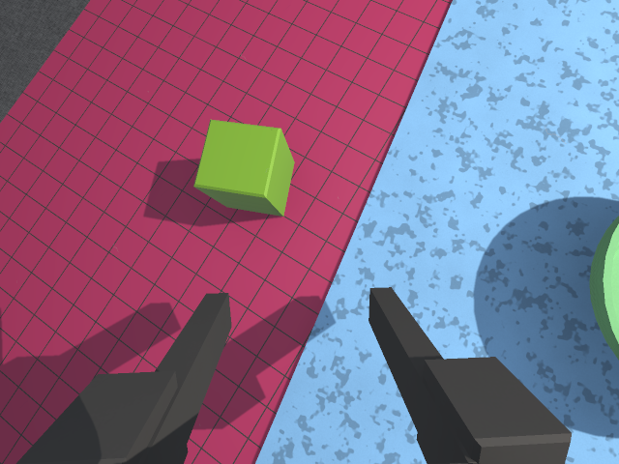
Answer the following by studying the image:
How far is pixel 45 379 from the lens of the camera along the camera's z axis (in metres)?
0.18

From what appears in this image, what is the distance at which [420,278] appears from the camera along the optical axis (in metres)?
0.17

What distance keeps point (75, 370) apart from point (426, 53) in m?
0.30

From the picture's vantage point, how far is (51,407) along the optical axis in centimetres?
17.8

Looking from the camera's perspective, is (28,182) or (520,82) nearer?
(520,82)

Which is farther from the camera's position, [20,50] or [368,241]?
[20,50]

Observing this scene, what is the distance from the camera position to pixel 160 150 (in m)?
0.20

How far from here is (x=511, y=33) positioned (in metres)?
0.18

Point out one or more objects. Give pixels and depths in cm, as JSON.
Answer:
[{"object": "block", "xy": [246, 167], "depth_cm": 14.0}]

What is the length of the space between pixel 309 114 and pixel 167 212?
0.11m

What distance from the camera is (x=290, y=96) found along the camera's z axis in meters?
0.19

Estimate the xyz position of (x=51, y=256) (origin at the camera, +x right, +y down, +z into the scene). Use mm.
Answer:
(-173, 17, 194)

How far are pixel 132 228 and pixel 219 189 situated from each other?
0.09 meters

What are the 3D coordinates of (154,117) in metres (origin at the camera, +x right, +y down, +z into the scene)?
(-0.109, -0.080, 0.202)

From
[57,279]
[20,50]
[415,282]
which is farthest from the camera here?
[20,50]

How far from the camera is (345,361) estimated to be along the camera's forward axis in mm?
162

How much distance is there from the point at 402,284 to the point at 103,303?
0.616 feet

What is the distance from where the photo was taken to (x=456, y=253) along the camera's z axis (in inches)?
6.49
